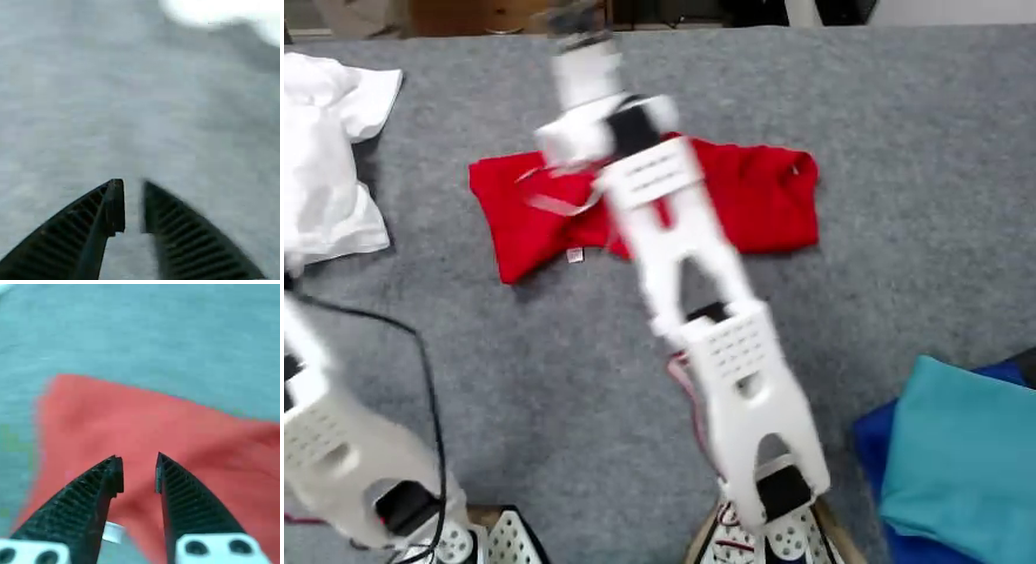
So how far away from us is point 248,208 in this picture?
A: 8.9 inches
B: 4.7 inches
A
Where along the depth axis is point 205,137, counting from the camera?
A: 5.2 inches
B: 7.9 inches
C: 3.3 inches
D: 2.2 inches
B
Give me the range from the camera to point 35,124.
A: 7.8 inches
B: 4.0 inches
A
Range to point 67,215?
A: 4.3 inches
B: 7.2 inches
A
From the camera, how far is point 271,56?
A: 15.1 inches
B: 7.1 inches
B
